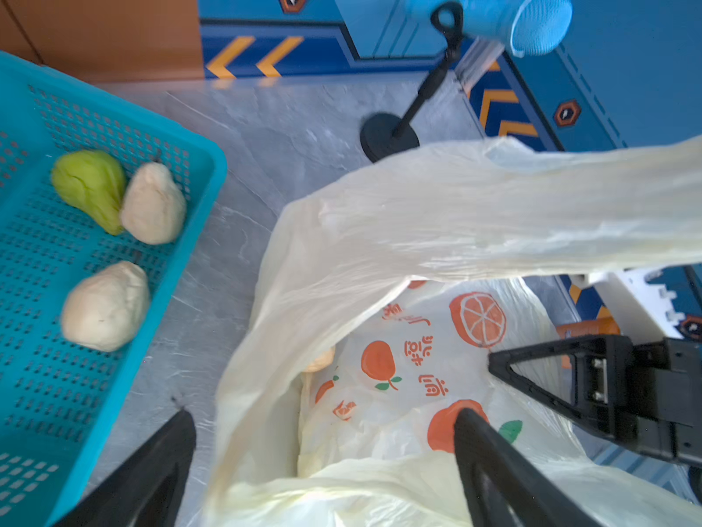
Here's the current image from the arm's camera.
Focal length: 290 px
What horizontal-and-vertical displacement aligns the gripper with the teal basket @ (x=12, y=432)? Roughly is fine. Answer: left: 30 cm and down: 18 cm
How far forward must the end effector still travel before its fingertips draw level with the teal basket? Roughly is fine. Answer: 12 cm
